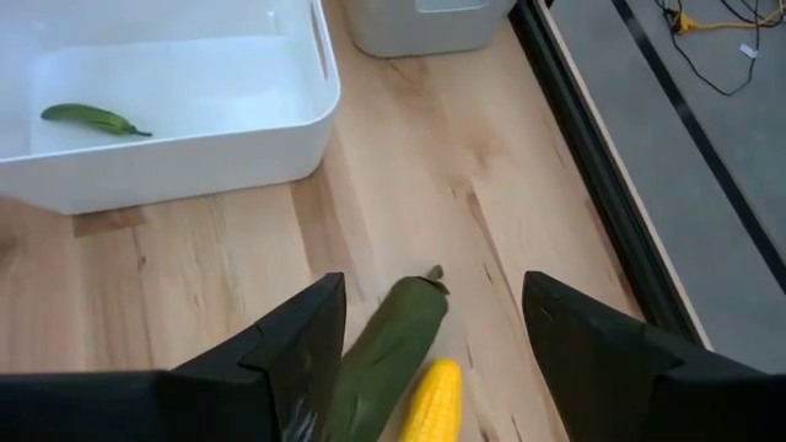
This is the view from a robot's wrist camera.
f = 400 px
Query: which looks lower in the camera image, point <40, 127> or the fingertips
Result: the fingertips
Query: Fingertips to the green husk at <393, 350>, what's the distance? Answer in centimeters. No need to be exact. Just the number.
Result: 13
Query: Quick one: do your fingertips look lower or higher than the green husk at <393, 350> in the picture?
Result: higher
